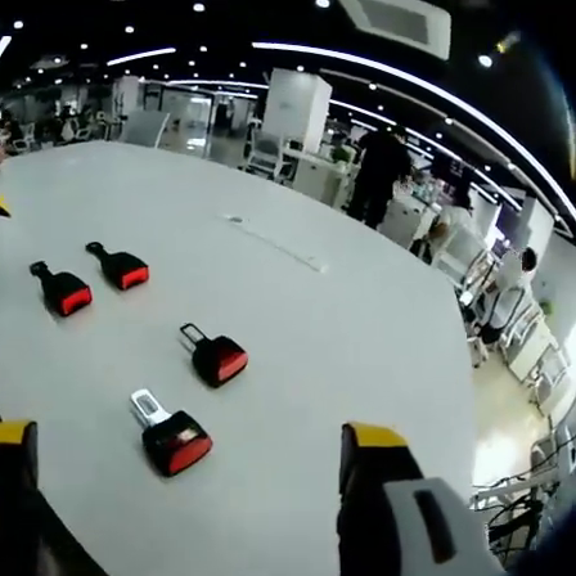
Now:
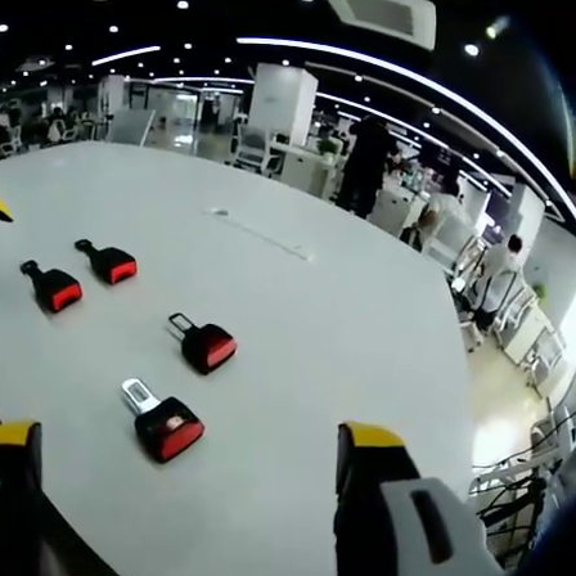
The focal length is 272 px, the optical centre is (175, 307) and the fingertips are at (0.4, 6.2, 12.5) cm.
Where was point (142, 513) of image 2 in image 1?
[147, 525]
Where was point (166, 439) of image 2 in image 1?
[174, 453]
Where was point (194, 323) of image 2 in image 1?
[206, 334]
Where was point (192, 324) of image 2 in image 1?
[203, 336]
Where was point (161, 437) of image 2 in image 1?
[169, 452]
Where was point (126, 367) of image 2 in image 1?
[135, 376]
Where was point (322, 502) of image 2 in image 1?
[323, 512]
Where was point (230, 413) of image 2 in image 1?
[240, 427]
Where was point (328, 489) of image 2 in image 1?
[331, 493]
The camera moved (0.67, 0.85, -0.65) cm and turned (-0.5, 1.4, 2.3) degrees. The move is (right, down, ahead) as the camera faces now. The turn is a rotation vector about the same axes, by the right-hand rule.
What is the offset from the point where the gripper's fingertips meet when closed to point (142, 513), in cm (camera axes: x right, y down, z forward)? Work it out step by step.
In image 1: (147, 525)
Lens distortion: too large to triangulate
Depth: about 17.8 cm
Right of the camera: about -2.8 cm
Down from the camera: about 17.3 cm
Offset = (right, down, depth) - fingertips = (-2.8, 17.3, 17.8) - (0.4, 6.2, 12.5) = (-3.2, 11.1, 5.3) cm
Between the fingers? no
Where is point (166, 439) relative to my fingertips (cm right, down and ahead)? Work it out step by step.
In image 1: (174, 453)
Lens distortion: too large to triangulate
Depth: about 21.0 cm
Right of the camera: about -0.7 cm
Down from the camera: about 11.1 cm
Offset = (right, down, depth) - fingertips = (-0.7, 11.1, 21.0) - (0.4, 6.2, 12.5) = (-1.1, 4.9, 8.5) cm
Between the fingers? no
